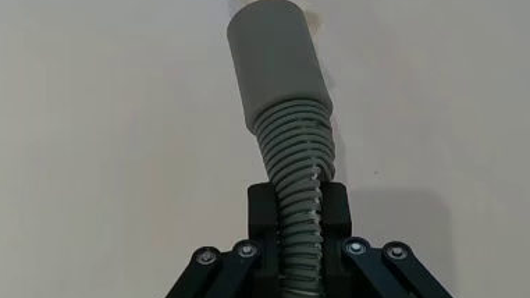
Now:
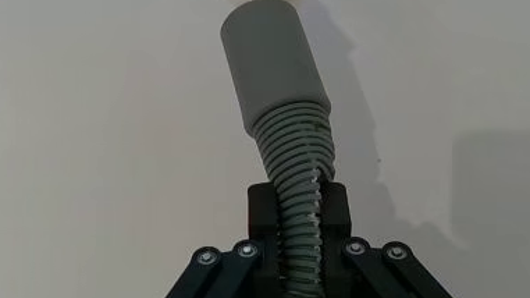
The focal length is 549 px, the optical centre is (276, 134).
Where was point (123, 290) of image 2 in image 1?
[155, 255]
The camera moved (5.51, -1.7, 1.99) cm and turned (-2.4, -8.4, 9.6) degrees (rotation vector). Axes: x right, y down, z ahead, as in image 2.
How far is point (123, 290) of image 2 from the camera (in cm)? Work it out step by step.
In image 1: (155, 255)
Lens distortion: small
Corrected for the turn = (155, 255) rotated by (2.4, 8.4, -9.6) degrees = (257, 240)
Shift in x = 257 - 123 = 134 px
Pixels from centre = 257 - 276 = -19 px
Depth = (focal length · move right - pixels from centre · move ahead) / shift = (549 · 5.51 - (-19) · 1.99) / 134 = (3024.99 - (-37.81)) / 134 = 3062.8 / 134 = 22.9 cm
